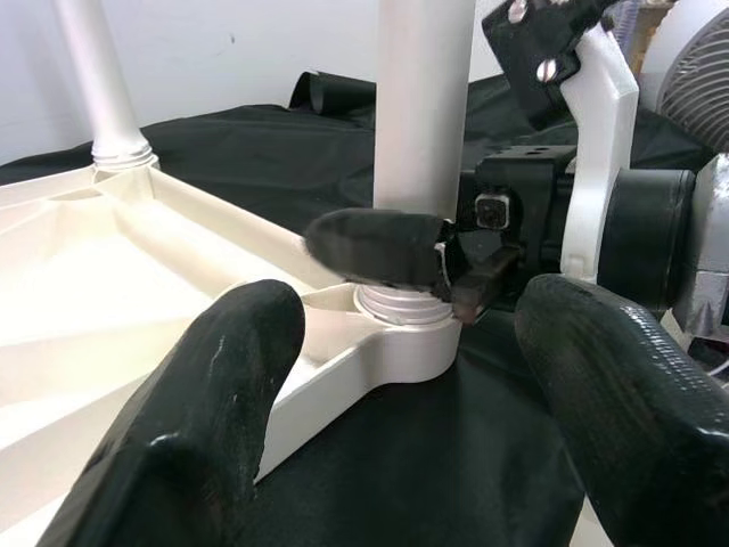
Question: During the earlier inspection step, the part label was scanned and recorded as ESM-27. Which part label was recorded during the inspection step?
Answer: ESM-27

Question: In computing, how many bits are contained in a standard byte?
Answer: Eight bits

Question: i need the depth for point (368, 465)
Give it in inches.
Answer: 7.0 in

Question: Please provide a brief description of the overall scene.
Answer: A white plastic frame with upright cylindrical posts at its corners rests on a black sheet. Dark gripper fingers occupy the foreground, and another mechanical gripper with black and white parts is positioned beside the nearest post. A pale wall stands behind, and part of a round grille is visible at the upper right.

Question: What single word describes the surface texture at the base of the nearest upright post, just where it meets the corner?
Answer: Ridged

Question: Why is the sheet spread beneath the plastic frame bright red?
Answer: The sheet beneath the frame is black, not bright red.

